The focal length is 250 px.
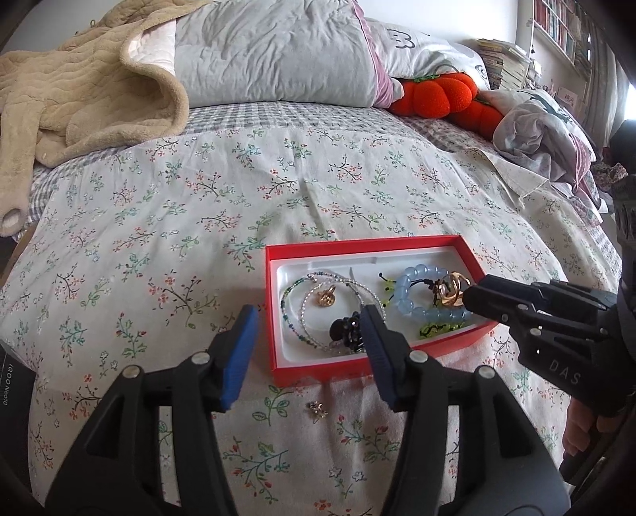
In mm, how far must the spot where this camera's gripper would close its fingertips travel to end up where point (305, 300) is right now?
36

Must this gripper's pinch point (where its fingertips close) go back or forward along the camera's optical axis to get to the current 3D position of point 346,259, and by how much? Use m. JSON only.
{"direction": "forward", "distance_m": 0.058}

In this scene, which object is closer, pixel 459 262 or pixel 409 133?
pixel 459 262

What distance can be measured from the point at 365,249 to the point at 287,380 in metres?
0.11

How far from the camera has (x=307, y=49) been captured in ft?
1.54

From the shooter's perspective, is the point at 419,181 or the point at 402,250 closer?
the point at 402,250

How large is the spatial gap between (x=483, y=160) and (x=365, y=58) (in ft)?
1.30

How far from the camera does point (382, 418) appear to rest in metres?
0.14

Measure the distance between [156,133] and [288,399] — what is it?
430 millimetres

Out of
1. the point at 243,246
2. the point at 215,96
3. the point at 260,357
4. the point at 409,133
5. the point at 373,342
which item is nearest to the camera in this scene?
the point at 373,342

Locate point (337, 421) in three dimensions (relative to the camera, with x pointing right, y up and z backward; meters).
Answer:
(0.022, -0.123, -0.143)

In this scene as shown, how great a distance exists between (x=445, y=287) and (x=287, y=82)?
0.60 metres

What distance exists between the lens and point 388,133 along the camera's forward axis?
42.9 centimetres

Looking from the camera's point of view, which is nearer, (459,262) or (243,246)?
(459,262)

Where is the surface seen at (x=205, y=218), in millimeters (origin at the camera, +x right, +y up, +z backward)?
(-128, 40, -289)

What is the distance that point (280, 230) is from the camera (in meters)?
0.26

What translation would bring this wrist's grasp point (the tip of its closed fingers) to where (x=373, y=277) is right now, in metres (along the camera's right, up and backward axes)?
(0.052, 0.013, -0.055)

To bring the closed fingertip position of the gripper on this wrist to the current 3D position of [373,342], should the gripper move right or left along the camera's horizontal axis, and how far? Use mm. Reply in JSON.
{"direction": "right", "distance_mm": 27}

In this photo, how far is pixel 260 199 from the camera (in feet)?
1.08

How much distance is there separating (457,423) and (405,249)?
15.8 cm

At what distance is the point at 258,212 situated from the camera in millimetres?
302

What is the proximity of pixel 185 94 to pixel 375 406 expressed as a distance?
0.53m

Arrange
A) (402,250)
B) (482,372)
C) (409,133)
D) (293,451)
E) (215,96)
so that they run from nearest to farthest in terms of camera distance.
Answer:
(482,372) < (293,451) < (402,250) < (409,133) < (215,96)

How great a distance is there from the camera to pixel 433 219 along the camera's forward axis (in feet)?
0.97

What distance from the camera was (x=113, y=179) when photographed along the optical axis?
319 millimetres

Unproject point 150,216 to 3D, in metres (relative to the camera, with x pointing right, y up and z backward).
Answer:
(-0.212, 0.045, -0.282)

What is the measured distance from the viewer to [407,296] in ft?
0.56
